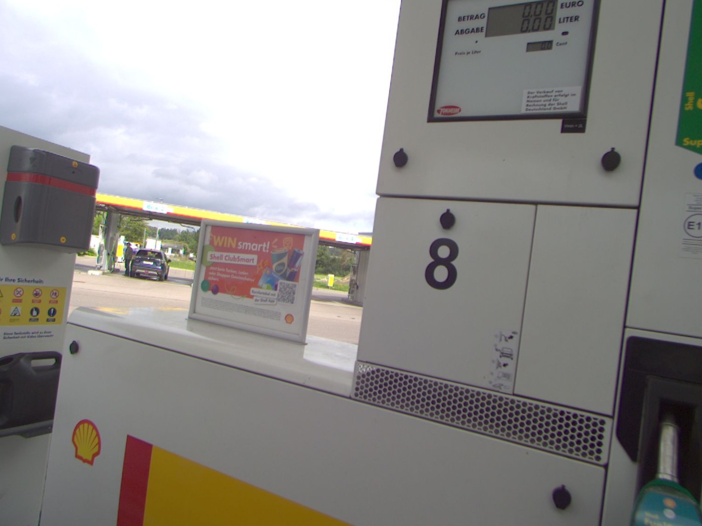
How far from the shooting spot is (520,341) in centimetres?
2055

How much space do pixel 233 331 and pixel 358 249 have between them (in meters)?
19.3

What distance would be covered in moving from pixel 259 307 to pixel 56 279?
16.9 m

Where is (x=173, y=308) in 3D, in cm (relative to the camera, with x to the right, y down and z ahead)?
(-551, 137, 1476)

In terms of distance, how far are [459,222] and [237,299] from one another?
16.9m

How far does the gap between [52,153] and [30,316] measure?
948 cm

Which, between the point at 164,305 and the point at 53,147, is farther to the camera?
the point at 164,305

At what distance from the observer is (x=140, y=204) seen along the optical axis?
900 inches

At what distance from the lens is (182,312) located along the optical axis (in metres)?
14.2

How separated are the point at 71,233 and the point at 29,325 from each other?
7451 mm

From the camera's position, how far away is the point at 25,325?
25.7ft

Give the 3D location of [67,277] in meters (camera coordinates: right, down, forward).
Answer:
(-1.28, 0.06, 2.10)

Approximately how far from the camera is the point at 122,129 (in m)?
2.01

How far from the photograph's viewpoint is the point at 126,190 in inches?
77.4

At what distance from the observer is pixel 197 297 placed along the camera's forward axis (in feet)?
63.0

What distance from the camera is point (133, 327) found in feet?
33.7

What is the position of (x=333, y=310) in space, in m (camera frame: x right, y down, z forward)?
(-0.82, 2.17, 22.77)

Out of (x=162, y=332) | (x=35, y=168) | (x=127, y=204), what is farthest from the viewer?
(x=127, y=204)

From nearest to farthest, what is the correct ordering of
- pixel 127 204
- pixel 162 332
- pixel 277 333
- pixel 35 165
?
pixel 35 165 < pixel 162 332 < pixel 277 333 < pixel 127 204

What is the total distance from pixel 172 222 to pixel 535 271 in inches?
793

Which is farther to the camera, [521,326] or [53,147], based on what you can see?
[521,326]

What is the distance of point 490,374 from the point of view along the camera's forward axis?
10479 millimetres
